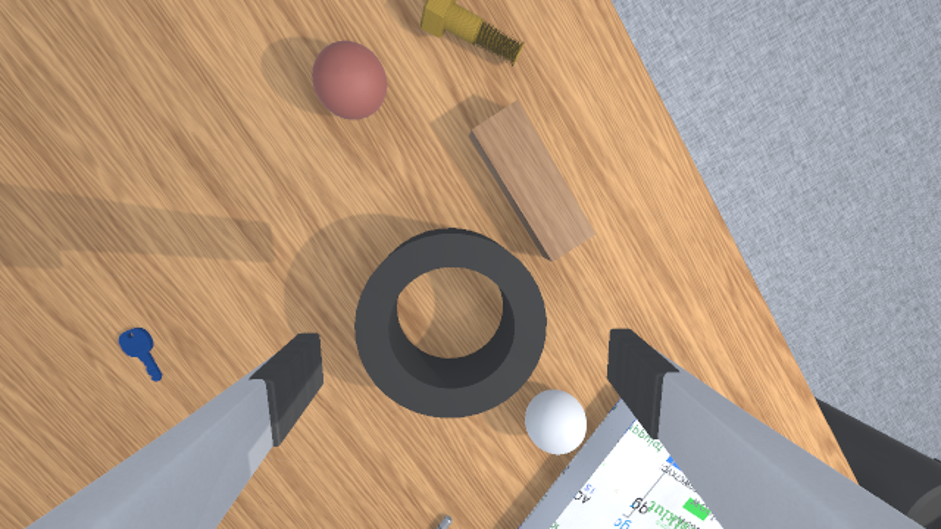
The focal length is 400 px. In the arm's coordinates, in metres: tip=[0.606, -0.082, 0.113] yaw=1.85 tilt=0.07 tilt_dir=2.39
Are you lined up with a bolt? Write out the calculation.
Bolt: at (468, 28)
Where the gripper would land: (453, 278)
Offset right in the picture ≈ 0.012 m
Offset up in the picture ≈ 0.157 m
Picture right, in the arm's axes = (cos(yaw), sin(yaw)) = (cos(1.85), sin(1.85)) = (-0.276, 0.961)
Picture up, in the arm's axes = (-sin(yaw), cos(yaw)) = (-0.961, -0.276)
Move = offset right × picture right + offset up × picture up = 0.012 × (-0.276, 0.961) + 0.157 × (-0.961, -0.276) = (-0.154, -0.032) m
Target = tip + move = (0.606, -0.082) + (-0.154, -0.032) = (0.452, -0.114) m
Length of the move = √((-0.154)² + (-0.032)²) = 0.157 m
Lined up (within 0.02 m)? 0.157 ≥ 0.02, so no
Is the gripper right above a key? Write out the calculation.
Key: at (140, 348)
Where the gripper would land: (453, 278)
Offset right in the picture ≈ -0.214 m
Offset up in the picture ≈ -0.042 m
Picture right, in the arm's axes = (cos(yaw), sin(yaw)) = (cos(1.85), sin(1.85)) = (-0.276, 0.961)
Picture up, in the arm's axes = (-sin(yaw), cos(yaw)) = (-0.961, -0.276)
Move = offset right × picture right + offset up × picture up = -0.214 × (-0.276, 0.961) + (-0.042) × (-0.961, -0.276) = (0.099, -0.194) m
Target = tip + move = (0.606, -0.082) + (0.099, -0.194) = (0.705, -0.276) m
Length of the move = √(0.099² + (-0.194)²) = 0.218 m
Lined up (within 0.02 m)? 0.218 ≥ 0.02, so no
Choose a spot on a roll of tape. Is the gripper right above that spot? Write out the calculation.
Roll of tape: at (459, 375)
Where the gripper would land: (453, 278)
Offset right in the picture ≈ 0.002 m
Offset up in the picture ≈ -0.059 m
Picture right, in the arm's axes = (cos(yaw), sin(yaw)) = (cos(1.85), sin(1.85)) = (-0.276, 0.961)
Picture up, in the arm's axes = (-sin(yaw), cos(yaw)) = (-0.961, -0.276)
Move = offset right × picture right + offset up × picture up = 0.002 × (-0.276, 0.961) + (-0.059) × (-0.961, -0.276) = (0.056, 0.018) m
Target = tip + move = (0.606, -0.082) + (0.056, 0.018) = (0.662, -0.064) m
Length of the move = √(0.056² + 0.018²) = 0.059 m
Lined up (within 0.02 m)? 0.059 ≥ 0.02, so no
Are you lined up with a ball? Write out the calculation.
Ball: at (556, 422)
Where the gripper would land: (453, 278)
Offset right in the picture ≈ 0.066 m
Offset up in the picture ≈ -0.091 m
Picture right, in the arm's axes = (cos(yaw), sin(yaw)) = (cos(1.85), sin(1.85)) = (-0.276, 0.961)
Picture up, in the arm's axes = (-sin(yaw), cos(yaw)) = (-0.961, -0.276)
Move = offset right × picture right + offset up × picture up = 0.066 × (-0.276, 0.961) + (-0.091) × (-0.961, -0.276) = (0.069, 0.089) m
Target = tip + move = (0.606, -0.082) + (0.069, 0.089) = (0.675, 0.007) m
Length of the move = √(0.069² + 0.089²) = 0.113 m
Lined up (within 0.02 m)? 0.113 ≥ 0.02, so no
